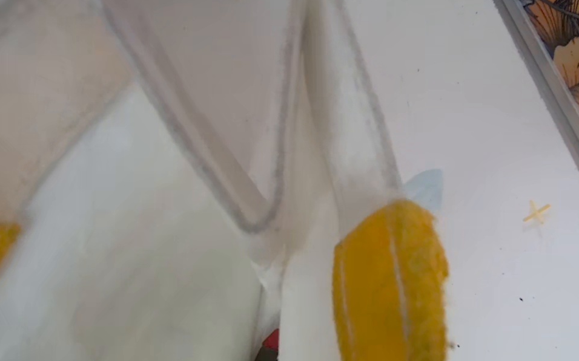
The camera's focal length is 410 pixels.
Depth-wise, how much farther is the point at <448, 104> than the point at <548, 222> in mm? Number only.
57
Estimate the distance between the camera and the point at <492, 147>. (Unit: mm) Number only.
311
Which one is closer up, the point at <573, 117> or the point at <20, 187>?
point at <20, 187>
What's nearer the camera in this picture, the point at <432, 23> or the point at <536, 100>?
point at <536, 100>
